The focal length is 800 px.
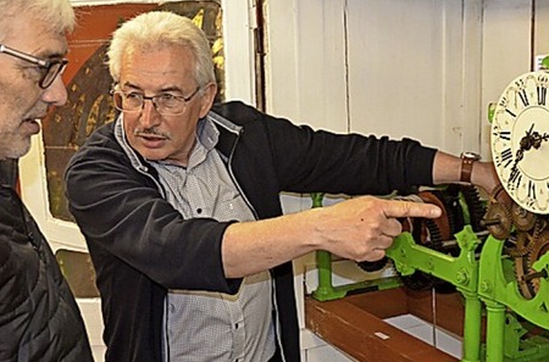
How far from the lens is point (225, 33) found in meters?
1.85

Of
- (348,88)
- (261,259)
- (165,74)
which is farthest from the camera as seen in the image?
(348,88)

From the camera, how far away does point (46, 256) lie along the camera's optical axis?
1.07 m

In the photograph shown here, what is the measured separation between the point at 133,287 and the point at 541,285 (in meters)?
0.74

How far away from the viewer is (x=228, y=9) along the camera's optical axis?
1839 mm

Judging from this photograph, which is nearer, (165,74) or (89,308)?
(165,74)

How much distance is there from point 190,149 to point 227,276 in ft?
1.40

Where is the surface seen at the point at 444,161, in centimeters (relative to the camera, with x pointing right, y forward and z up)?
(35, 164, 4)

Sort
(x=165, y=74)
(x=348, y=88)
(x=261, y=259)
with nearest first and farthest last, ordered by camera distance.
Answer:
(x=261, y=259), (x=165, y=74), (x=348, y=88)

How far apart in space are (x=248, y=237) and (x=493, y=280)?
1.34 ft

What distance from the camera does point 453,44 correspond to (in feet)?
6.61

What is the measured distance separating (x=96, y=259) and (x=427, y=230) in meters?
0.64

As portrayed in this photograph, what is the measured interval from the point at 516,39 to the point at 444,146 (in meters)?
0.32

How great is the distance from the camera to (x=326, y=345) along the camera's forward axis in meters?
2.00

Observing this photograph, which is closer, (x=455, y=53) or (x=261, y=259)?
(x=261, y=259)

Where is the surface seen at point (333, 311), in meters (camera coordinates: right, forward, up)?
(0.14, 1.85, -0.30)

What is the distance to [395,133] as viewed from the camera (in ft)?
6.55

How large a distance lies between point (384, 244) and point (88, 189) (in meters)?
0.54

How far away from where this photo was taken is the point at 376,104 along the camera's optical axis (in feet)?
6.46

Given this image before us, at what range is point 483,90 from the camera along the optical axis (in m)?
2.04

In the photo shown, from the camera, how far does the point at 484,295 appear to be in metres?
1.30

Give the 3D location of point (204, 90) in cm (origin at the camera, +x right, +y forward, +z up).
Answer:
(-13, 155, 17)

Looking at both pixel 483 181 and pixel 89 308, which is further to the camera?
pixel 89 308
